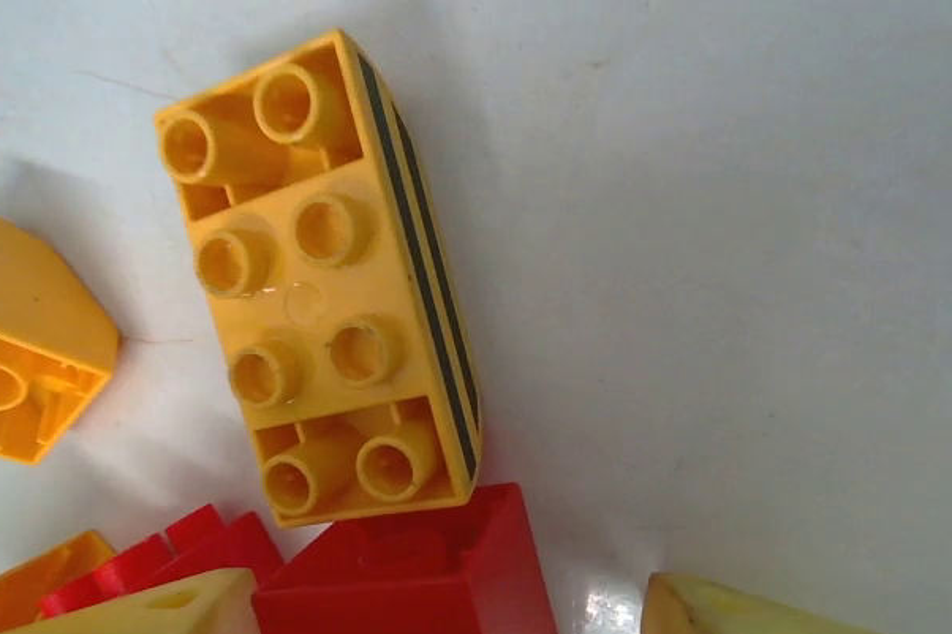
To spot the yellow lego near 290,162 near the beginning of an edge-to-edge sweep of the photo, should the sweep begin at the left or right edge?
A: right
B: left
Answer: B
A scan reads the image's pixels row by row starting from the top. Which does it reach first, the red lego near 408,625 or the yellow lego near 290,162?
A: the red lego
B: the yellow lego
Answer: B
